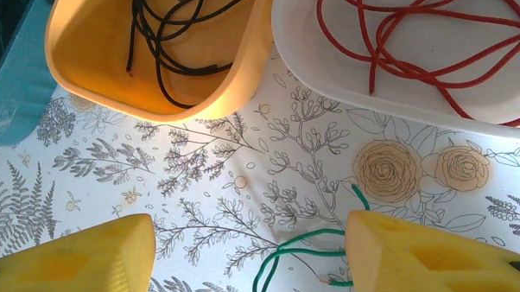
<question>Does pointing the jaws straight at the yellow bin near (89, 27) require an upward or a downward shift in the gripper camera image?</question>
<answer>Up, as the camera sees it.</answer>
<question>Camera view: the teal bin near (10, 81) left or right of the gripper?</question>
<answer>The teal bin near (10, 81)? left.</answer>
<question>How far forward, along the gripper's axis, is the teal bin near (10, 81) from the tips of the jaws?</question>
<answer>Around 179 millimeters forward.</answer>
<question>From the jaws, how far left or right is the yellow bin near (89, 27)?</question>
<answer>It comes to 125 millimeters left.</answer>
<question>In this picture, how far from the camera is the yellow bin near (89, 27)?</question>
<answer>It's 267 millimeters away.</answer>
